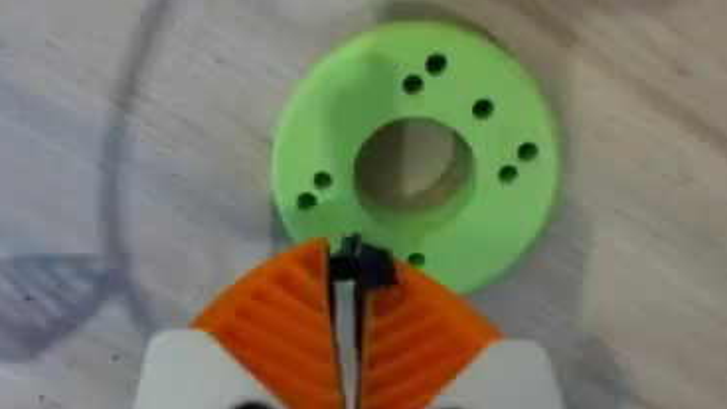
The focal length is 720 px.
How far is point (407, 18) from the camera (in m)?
0.22
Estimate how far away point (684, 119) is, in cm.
22.9
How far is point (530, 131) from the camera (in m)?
0.21
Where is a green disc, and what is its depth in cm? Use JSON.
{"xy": [415, 70], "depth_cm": 20.8}
